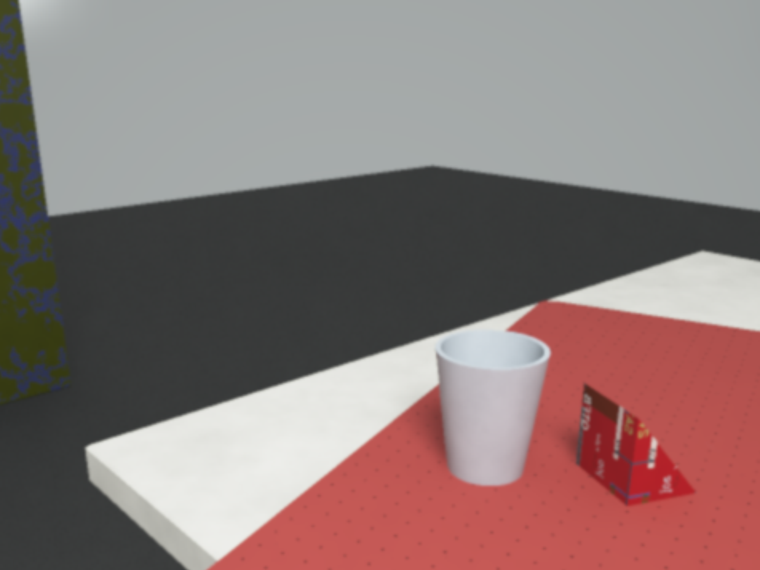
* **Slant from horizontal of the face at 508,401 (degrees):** 83
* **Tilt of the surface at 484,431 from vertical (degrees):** 7
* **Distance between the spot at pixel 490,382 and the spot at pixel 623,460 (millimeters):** 88
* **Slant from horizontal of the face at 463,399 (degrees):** 83
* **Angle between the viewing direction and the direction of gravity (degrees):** 74
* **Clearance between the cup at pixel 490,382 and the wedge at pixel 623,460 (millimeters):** 27
